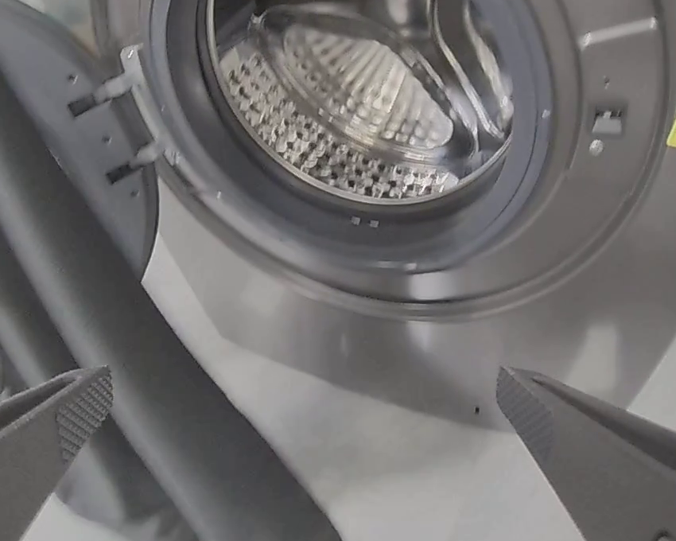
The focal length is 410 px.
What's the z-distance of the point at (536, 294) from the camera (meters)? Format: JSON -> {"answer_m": 0.328}
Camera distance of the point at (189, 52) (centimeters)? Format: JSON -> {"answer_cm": 32.9}
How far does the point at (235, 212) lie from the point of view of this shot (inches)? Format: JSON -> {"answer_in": 17.0}
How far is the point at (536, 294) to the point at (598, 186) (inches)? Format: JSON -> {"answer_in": 4.4}
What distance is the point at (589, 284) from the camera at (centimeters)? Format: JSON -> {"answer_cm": 29.8}
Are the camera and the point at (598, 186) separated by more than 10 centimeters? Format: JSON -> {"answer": true}
